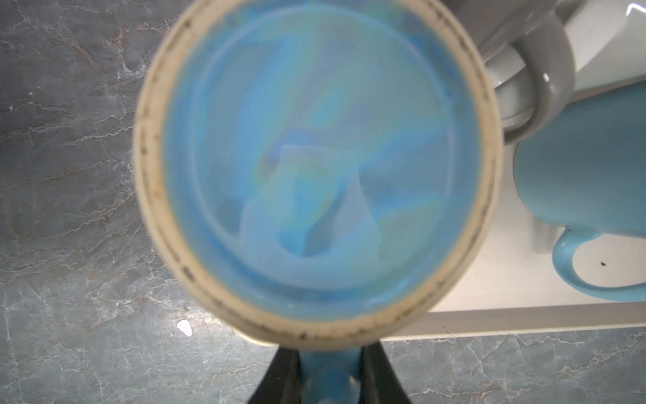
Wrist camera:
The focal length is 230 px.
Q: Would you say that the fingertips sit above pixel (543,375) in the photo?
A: yes
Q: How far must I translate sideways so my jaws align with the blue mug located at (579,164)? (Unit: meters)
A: right: 0.139 meters
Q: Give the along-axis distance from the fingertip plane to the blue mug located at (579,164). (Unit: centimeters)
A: 5.6 centimeters
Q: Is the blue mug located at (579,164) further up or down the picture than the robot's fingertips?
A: up
